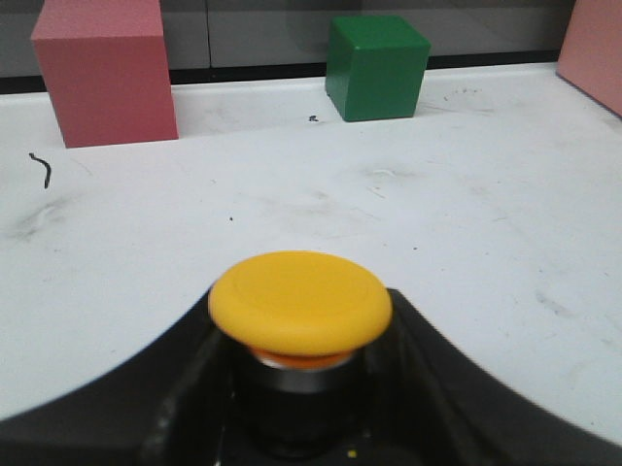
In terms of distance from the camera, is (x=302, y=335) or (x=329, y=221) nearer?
(x=302, y=335)

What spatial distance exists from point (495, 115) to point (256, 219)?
0.192 m

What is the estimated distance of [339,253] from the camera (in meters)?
0.212

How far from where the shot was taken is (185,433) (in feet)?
0.235

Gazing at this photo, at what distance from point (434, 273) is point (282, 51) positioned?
0.206 m

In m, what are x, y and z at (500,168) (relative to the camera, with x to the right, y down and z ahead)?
(0.108, -0.025, 0.275)

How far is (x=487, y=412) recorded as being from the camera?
0.229ft

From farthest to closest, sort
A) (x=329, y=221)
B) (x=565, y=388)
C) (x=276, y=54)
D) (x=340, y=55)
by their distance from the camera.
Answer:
(x=276, y=54) > (x=340, y=55) > (x=329, y=221) > (x=565, y=388)

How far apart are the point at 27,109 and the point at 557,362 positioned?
0.305 metres

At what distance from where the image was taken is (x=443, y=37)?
14.38 inches

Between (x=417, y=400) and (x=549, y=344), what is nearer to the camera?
(x=417, y=400)

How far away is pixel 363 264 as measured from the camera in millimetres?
208

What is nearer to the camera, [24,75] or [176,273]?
[176,273]

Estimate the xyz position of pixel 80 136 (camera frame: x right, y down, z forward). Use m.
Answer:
(-0.123, -0.040, 0.256)

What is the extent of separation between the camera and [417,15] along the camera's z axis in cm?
34.5

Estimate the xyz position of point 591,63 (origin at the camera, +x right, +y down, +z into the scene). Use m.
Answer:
(0.198, -0.105, 0.341)

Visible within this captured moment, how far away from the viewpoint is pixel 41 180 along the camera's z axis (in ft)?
0.780

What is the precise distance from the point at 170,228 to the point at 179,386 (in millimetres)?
153

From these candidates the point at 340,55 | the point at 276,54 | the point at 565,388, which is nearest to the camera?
the point at 565,388

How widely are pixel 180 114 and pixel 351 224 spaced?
13.8cm

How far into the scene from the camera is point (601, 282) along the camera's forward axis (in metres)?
0.211

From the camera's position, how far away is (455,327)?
0.609 feet

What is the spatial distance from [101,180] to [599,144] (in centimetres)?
29.5
